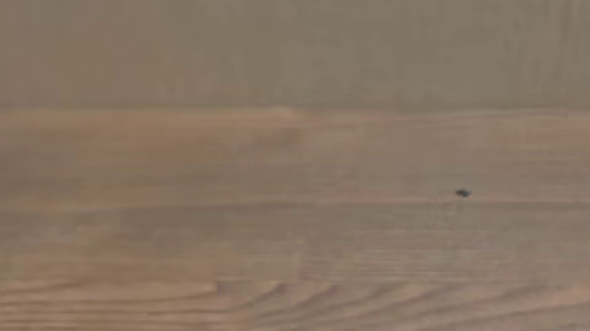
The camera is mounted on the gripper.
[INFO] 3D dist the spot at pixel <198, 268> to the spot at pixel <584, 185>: 273 mm
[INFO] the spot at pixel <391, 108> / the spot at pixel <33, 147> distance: 293 mm
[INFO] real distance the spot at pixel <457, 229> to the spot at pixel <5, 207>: 303 mm
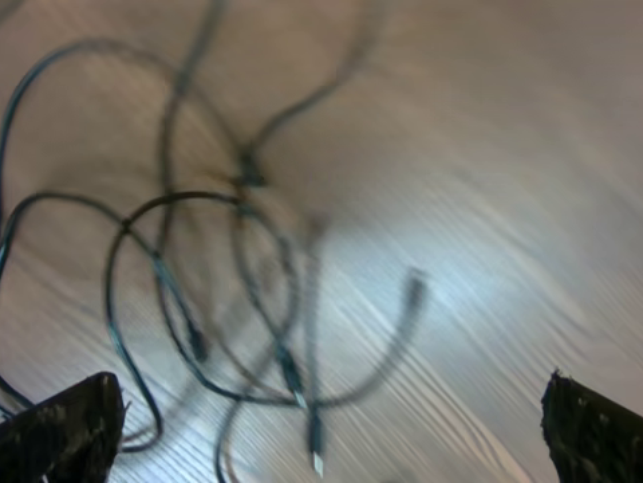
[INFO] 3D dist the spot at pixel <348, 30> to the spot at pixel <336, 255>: 165 mm
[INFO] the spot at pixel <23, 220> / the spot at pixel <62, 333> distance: 89 mm
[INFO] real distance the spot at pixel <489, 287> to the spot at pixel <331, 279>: 125 mm
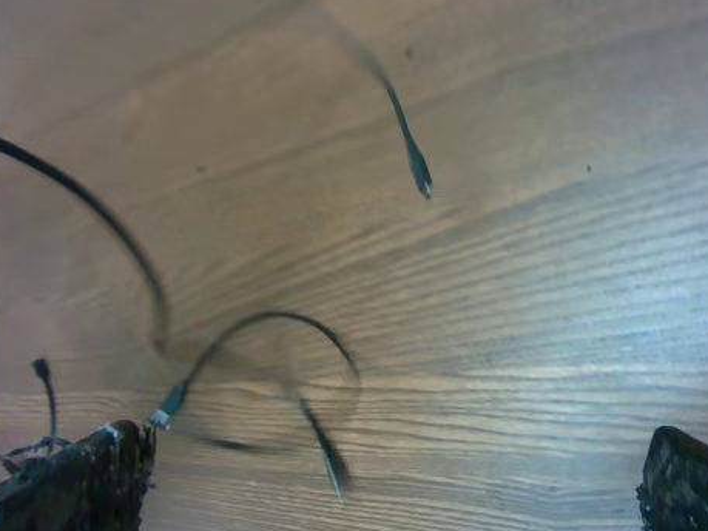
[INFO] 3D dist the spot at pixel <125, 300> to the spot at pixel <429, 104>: 404 mm
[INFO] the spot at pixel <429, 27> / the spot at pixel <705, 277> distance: 288 mm
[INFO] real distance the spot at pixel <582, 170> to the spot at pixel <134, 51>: 529 mm
